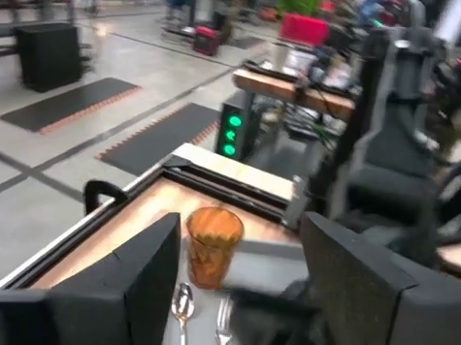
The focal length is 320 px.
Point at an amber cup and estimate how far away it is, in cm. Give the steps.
Position in the image: (215, 228)
Opposite edges: (214, 207), (214, 289)
Apparent size = 289 - 207 = 82 px
Physical size ~ 13.8 cm
Distance = focal length * physical size / apparent size = 320 * 13.8 / 82 = 53.9 cm
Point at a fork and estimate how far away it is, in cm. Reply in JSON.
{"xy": [221, 327], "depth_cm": 47.5}
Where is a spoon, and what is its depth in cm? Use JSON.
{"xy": [182, 307], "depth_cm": 48.6}
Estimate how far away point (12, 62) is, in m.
3.799
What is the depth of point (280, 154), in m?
2.685
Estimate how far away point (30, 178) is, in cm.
205.4
